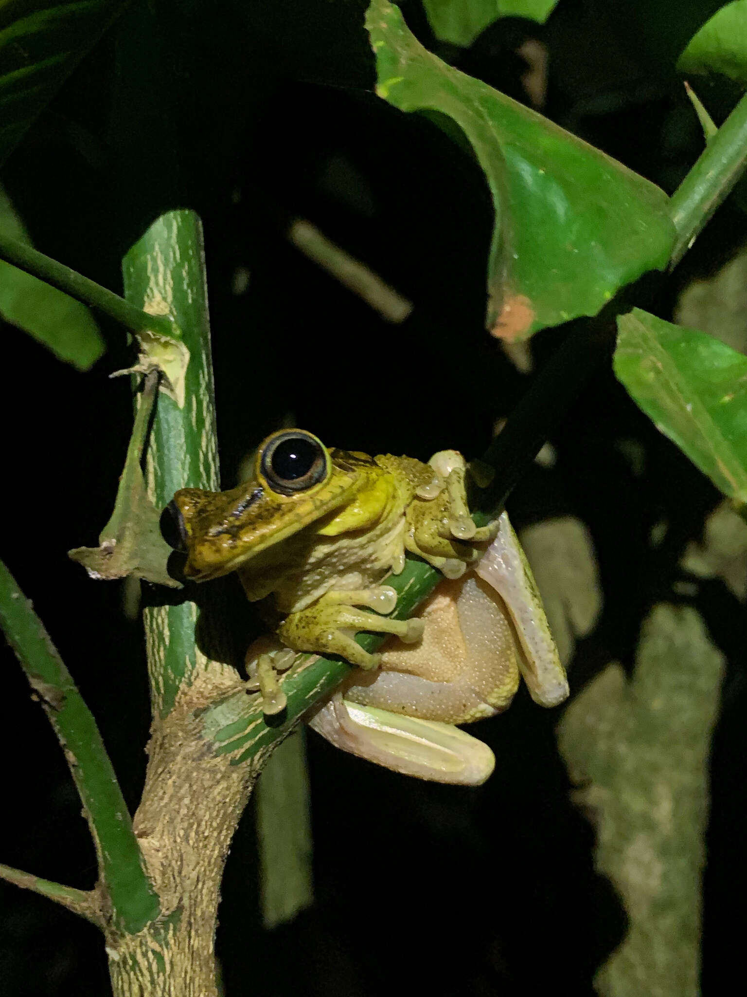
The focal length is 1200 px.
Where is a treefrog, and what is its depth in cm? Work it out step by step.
Position in the image: (344, 593)
Edges: (245, 483), (553, 704)
Apparent span = √((553 − 245)² + (704 − 483)²) = 379 px
True span ≈ 5.5 cm
Depth = focal length × true span / apparent span = 1200 × 5.5 / 379 = 17.4 cm
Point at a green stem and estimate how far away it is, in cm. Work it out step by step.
Position in the image: (174, 426)
Edges: (167, 713), (182, 211)
Apparent span = √((182 − 167)² + (713 − 211)²) = 502 px
True span ≈ 6.4 cm
Depth = focal length × true span / apparent span = 1200 × 6.4 / 502 = 15.3 cm
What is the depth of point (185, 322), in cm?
15.3
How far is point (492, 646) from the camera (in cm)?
18.7
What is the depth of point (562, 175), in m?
0.12
